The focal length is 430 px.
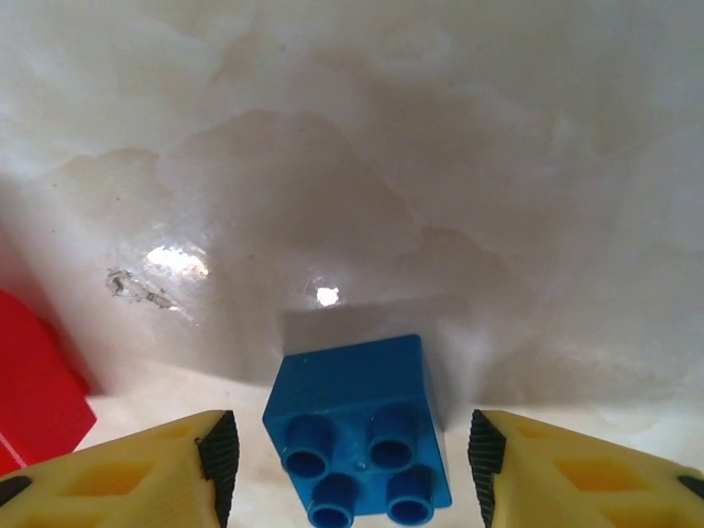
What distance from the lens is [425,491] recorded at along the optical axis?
3.28 inches

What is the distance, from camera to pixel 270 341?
98 mm

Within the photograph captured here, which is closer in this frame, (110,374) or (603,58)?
(603,58)

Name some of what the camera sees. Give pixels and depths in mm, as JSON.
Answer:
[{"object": "small blue brick", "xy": [354, 424], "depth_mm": 80}]

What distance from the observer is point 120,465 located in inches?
2.73

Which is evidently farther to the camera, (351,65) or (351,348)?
(351,348)

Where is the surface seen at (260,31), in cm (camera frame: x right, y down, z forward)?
(-1.5, -3.8, 7.0)

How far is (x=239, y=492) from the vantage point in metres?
0.123

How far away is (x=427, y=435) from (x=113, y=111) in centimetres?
8.2

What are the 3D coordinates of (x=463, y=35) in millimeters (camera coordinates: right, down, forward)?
(18, -37, 68)

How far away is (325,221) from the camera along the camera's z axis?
0.274 feet

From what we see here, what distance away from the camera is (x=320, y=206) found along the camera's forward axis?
0.082m

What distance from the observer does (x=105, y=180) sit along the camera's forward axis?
83 mm

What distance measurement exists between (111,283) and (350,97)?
65 millimetres

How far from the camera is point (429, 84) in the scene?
0.234 feet

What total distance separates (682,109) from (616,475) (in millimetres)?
60

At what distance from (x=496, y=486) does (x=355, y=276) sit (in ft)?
0.155
